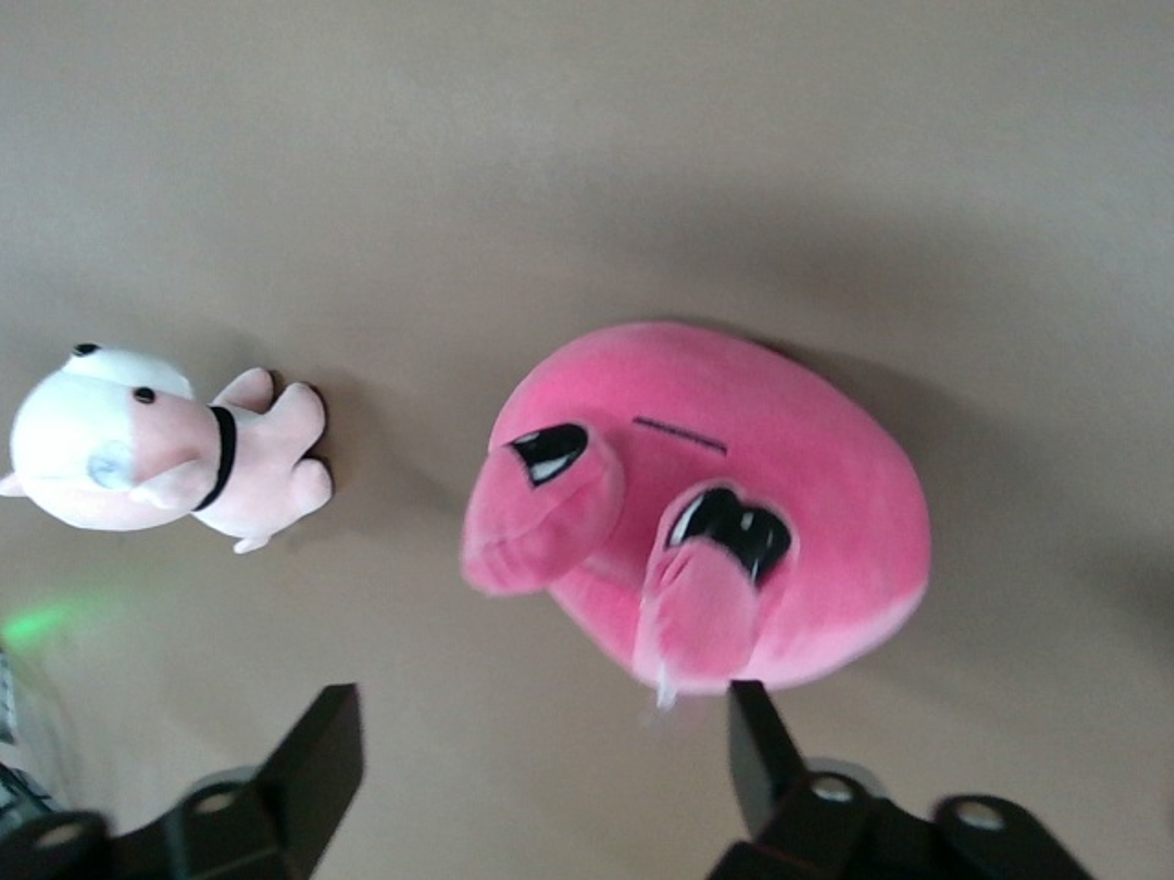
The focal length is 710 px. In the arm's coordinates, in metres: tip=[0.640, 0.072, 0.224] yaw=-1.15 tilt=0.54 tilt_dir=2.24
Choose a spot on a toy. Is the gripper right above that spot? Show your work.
Toy: at (116, 444)
Going straight down, the gripper lands at: (631, 619)
Error right in the image: about -0.342 m
Error up in the image: about 0.005 m
Image right, in the arm's axes = (cos(yaw), sin(yaw)) = (cos(-1.15), sin(-1.15)) = (0.408, -0.913)
Image up, in the arm's axes = (-sin(yaw), cos(yaw)) = (0.913, 0.408)
Move = error right * image right + error up * image up = -0.342 * (0.408, -0.913) + 0.005 * (0.913, 0.408) = (-0.135, 0.314) m
New position = tip + move = (0.640, 0.072) + (-0.135, 0.314) = (0.505, 0.386) m
Length of the move = sqrt((-0.135)^2 + 0.314^2) = 0.342 m
Lined up (within 0.02 m)? 0.342 >= 0.02, so no
